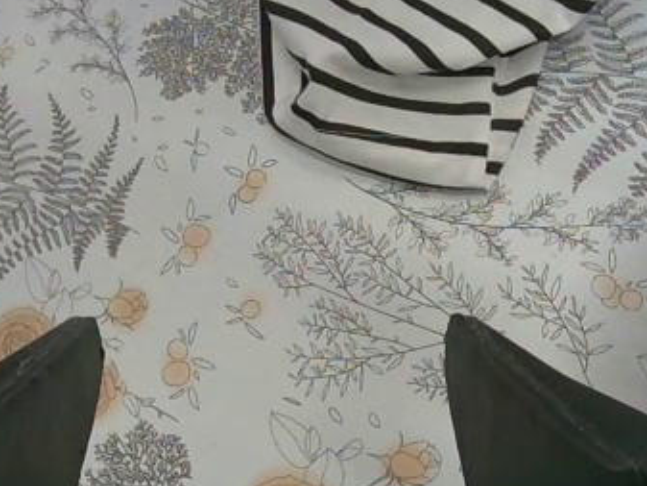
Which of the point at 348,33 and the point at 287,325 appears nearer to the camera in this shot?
the point at 287,325

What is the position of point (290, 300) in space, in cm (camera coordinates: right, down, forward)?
(-1.4, 2.4, 31.8)

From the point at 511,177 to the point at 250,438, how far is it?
0.150 m

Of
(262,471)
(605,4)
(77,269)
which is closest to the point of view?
(262,471)

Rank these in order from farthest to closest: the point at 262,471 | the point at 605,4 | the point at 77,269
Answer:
the point at 77,269 > the point at 605,4 > the point at 262,471

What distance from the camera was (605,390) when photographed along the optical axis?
11.14 inches

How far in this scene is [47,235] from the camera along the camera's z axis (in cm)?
35.4

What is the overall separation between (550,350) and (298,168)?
0.129m

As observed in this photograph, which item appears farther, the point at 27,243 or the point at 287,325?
the point at 27,243

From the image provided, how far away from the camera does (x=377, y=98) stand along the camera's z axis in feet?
1.074

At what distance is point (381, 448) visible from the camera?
294mm

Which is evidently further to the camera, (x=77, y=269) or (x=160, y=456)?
(x=77, y=269)

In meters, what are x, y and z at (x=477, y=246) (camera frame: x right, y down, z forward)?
(0.061, 0.002, 0.307)

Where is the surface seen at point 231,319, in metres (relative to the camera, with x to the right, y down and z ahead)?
(-0.040, 0.033, 0.322)

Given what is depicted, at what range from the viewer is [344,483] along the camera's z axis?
294mm

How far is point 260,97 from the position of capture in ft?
1.145

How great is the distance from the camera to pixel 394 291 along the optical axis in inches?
12.20

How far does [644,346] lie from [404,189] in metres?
0.110

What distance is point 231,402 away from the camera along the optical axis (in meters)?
0.312

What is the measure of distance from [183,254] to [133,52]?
0.363ft

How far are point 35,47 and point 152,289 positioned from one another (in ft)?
0.504

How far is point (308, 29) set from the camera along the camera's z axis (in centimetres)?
34.4

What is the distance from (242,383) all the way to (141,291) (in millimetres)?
64
